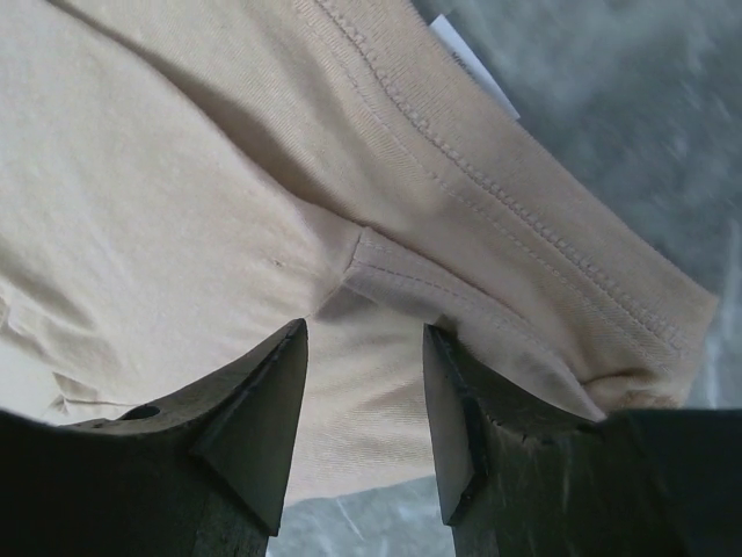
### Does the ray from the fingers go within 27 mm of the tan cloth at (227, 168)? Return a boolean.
false

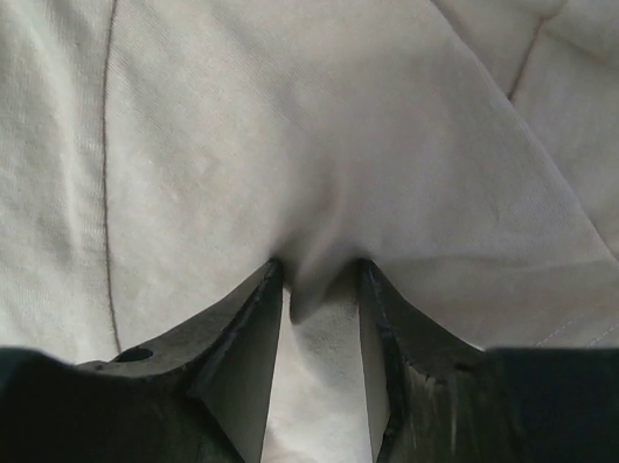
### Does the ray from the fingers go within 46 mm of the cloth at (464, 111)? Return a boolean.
false

